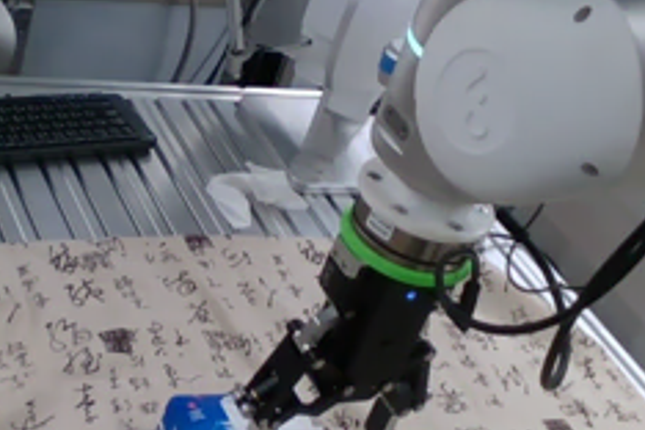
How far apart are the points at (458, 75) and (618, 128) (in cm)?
8.2
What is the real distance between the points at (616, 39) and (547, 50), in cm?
3.1
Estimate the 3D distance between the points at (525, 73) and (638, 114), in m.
0.054
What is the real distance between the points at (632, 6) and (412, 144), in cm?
24.2
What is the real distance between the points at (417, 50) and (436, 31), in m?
0.158
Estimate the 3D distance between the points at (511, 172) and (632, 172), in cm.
5.4
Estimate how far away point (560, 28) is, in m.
0.520
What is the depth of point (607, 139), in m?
0.511
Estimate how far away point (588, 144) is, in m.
0.518
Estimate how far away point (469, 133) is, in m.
0.559
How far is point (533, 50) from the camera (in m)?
0.528
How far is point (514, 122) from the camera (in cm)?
53.9
